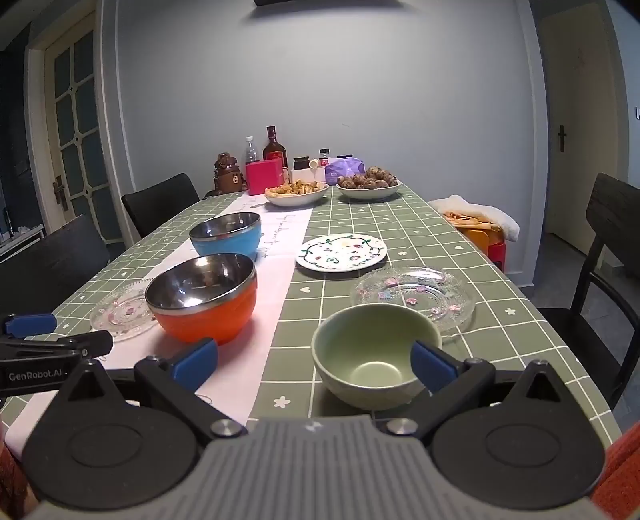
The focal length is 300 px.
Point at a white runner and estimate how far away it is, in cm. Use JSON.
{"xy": [232, 389], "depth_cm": 25.1}
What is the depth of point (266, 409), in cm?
22.8
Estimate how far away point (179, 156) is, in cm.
123.9
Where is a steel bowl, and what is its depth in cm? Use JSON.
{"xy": [201, 306], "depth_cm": 25.7}
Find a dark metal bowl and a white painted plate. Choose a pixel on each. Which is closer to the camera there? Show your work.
Dark metal bowl: pixel (201, 284), depth ≈ 35.3 cm
White painted plate: pixel (345, 251), depth ≈ 49.1 cm
Depths: 35.3 < 49.1
Closer: dark metal bowl
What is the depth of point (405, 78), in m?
1.06
